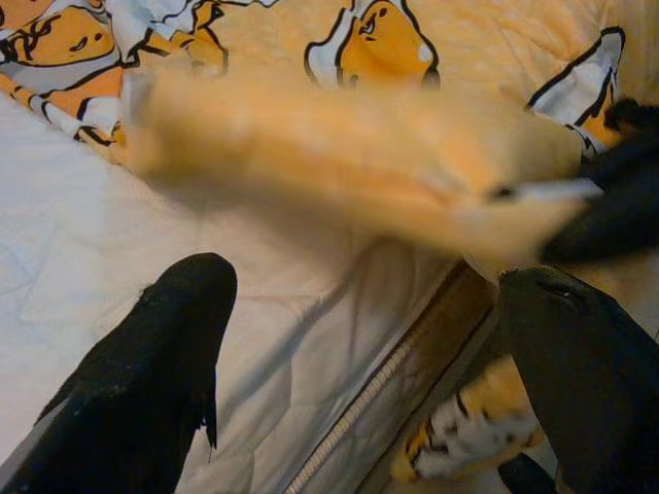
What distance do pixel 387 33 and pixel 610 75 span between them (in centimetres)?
21.8

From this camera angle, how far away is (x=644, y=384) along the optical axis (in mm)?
62

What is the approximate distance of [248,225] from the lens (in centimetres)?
32.2

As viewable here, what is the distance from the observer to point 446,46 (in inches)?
15.65

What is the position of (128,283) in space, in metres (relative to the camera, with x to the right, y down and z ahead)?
(-0.149, 0.025, 0.305)

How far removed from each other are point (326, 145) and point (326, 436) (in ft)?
0.75

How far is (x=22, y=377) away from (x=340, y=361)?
0.687ft

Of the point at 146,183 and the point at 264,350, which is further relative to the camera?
the point at 146,183

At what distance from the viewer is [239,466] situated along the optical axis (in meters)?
0.27

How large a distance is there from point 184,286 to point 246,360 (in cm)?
20.2

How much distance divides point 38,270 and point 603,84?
20.19 inches

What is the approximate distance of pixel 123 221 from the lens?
1.106 ft

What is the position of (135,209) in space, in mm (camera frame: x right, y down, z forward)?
(-162, -33, 343)

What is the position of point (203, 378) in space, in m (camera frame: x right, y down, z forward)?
(-0.025, 0.024, 0.080)

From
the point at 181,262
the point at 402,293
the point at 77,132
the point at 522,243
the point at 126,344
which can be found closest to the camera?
the point at 126,344

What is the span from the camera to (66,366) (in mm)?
273

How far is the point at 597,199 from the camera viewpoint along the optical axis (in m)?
0.14

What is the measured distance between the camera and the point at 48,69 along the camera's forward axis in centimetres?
44.2

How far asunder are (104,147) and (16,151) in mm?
94

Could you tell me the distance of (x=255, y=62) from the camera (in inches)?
16.29

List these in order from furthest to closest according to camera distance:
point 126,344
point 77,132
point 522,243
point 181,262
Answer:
point 77,132, point 522,243, point 181,262, point 126,344

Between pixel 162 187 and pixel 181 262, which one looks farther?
pixel 162 187
